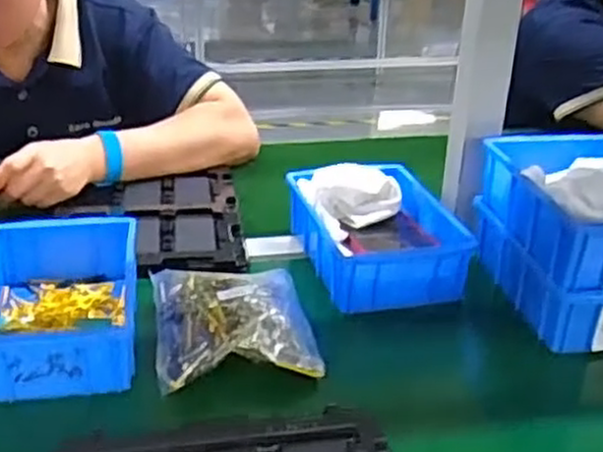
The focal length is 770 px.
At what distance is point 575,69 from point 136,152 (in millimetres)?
645

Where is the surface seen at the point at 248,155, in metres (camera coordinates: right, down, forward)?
(-0.071, -0.093, 1.024)

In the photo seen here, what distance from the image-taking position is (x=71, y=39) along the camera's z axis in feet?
3.291

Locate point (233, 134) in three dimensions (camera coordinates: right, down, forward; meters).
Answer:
(-0.088, -0.119, 1.000)

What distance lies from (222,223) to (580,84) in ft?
1.972

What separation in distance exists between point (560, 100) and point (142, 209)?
2.095ft

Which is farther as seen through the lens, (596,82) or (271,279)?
(596,82)

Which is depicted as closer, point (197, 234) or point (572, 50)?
point (197, 234)

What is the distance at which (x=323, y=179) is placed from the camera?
823mm

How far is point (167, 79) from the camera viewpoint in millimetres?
1027

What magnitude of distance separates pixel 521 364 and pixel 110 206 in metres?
0.516

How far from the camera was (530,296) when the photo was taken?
707mm

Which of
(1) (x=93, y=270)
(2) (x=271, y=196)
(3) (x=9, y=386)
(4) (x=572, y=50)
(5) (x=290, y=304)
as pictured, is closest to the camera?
(3) (x=9, y=386)

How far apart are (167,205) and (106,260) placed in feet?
0.569

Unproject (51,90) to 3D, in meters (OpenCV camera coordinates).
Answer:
(-0.332, -0.180, 1.014)

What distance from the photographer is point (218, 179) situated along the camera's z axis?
0.991 meters

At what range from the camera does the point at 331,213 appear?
0.824 m

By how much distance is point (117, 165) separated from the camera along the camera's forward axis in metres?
0.945

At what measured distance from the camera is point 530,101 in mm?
1174

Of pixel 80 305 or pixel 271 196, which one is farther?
pixel 271 196

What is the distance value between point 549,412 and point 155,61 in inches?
25.75

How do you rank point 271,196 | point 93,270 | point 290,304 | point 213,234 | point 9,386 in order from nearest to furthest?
point 9,386 < point 290,304 < point 93,270 < point 213,234 < point 271,196

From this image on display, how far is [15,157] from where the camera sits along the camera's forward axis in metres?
0.850
